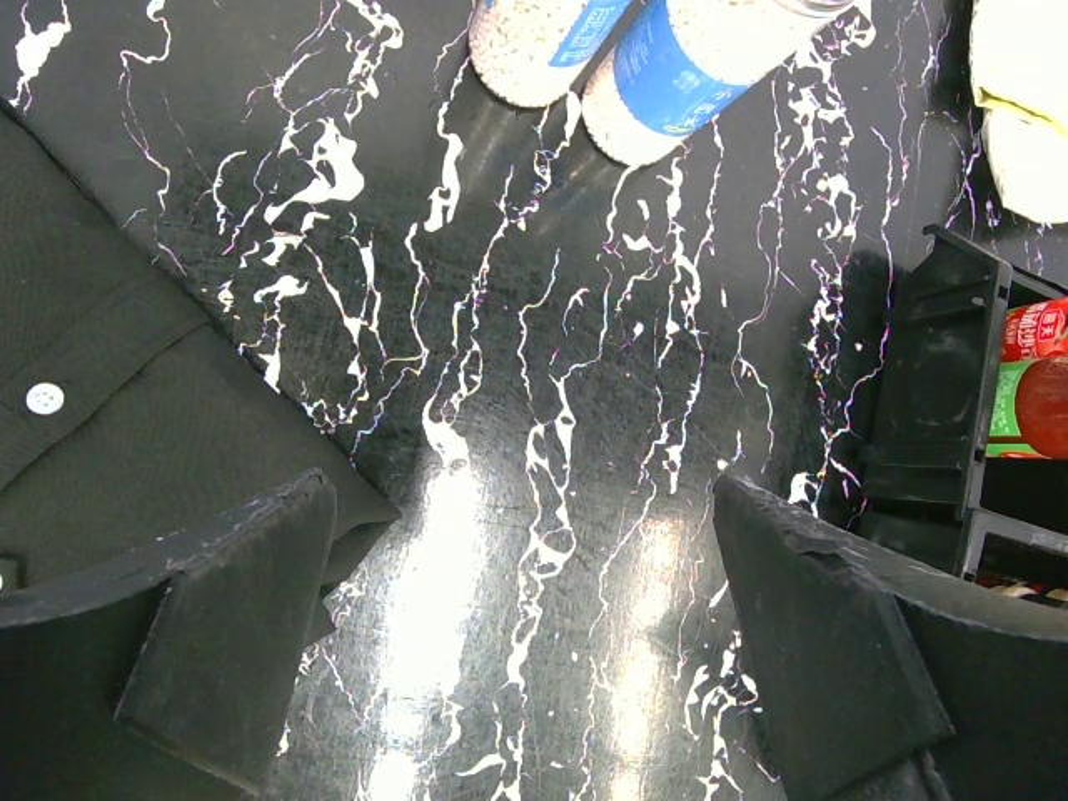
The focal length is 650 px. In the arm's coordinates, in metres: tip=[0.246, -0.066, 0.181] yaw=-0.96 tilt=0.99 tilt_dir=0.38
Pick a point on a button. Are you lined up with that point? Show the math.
Button: at (45, 396)
Going straight down, the gripper lands at: (411, 475)
Error right in the image ≈ -0.139 m
Error up in the image ≈ 0.029 m
Image right, in the arm's axes = (cos(yaw), sin(yaw)) = (cos(-0.96), sin(-0.96)) = (0.574, -0.819)
Image up, in the arm's axes = (-sin(yaw), cos(yaw)) = (0.819, 0.574)
Move = error right × image right + error up × image up = -0.139 × (0.574, -0.819) + 0.029 × (0.819, 0.574) = (-0.056, 0.130) m
Target = tip + move = (0.246, -0.066) + (-0.056, 0.130) = (0.190, 0.064) m
Length of the move = √((-0.056)² + 0.130²) = 0.142 m
Lined up (within 0.02 m)? 0.142 ≥ 0.02, so no
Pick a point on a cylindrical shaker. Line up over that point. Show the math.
Cylindrical shaker: at (688, 57)
Going straight down, the gripper lands at: (411, 475)
Error right in the image ≈ 0.095 m
Error up in the image ≈ 0.175 m
Image right, in the arm's axes = (cos(yaw), sin(yaw)) = (cos(-0.96), sin(-0.96)) = (0.574, -0.819)
Image up, in the arm's axes = (-sin(yaw), cos(yaw)) = (0.819, 0.574)
Move = error right × image right + error up × image up = 0.095 × (0.574, -0.819) + 0.175 × (0.819, 0.574) = (0.198, 0.023) m
Target = tip + move = (0.246, -0.066) + (0.198, 0.023) = (0.444, -0.043) m
Length of the move = √(0.198² + 0.023²) = 0.199 m
Lined up to begin with (within 0.02 m)? 0.199 ≥ 0.02, so no
